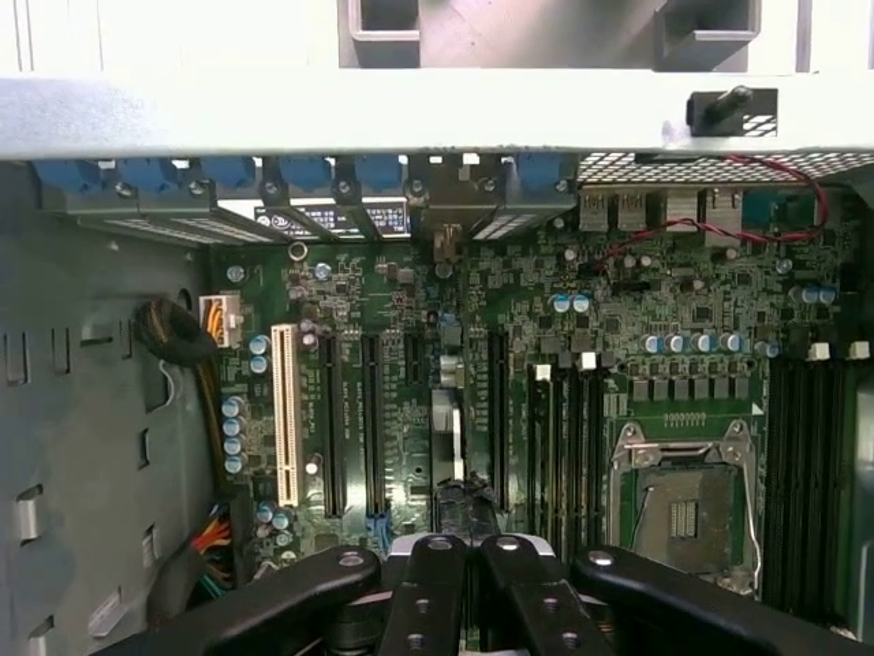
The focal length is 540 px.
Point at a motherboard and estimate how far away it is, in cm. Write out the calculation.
Position in the image: (583, 369)
Edge pixels: (223, 401), (787, 393)
Size in pixels = sqrt((787 - 223)^2 + (401 - 393)^2) = 564 px
Real size ≈ 27.9 cm
Distance = focal length * real size / size in pixels = 540 * 27.9 / 564 = 26.7 cm
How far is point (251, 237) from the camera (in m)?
0.226
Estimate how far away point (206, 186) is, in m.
0.149
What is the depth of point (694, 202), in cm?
23.5
